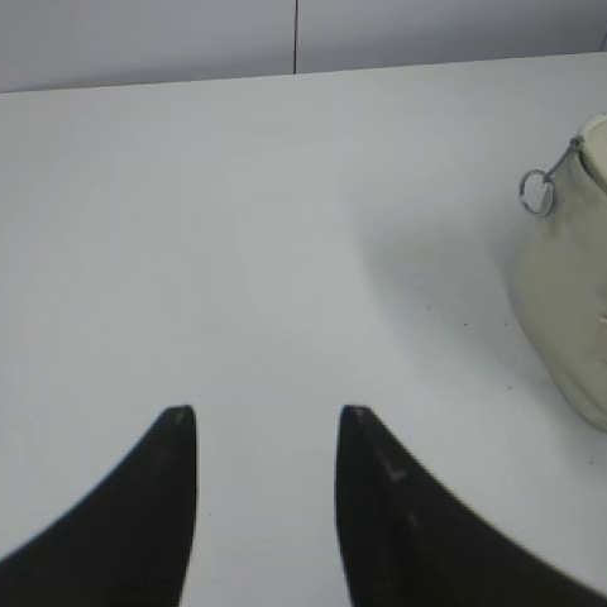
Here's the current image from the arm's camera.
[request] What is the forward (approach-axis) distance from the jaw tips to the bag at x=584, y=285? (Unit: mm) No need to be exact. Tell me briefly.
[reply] Still 244 mm.
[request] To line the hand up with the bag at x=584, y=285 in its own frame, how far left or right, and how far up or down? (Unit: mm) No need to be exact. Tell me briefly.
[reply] It's 192 mm right and 61 mm down.
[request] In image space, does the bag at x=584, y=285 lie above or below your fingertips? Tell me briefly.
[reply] In the image, the bag at x=584, y=285 is above the fingertips.
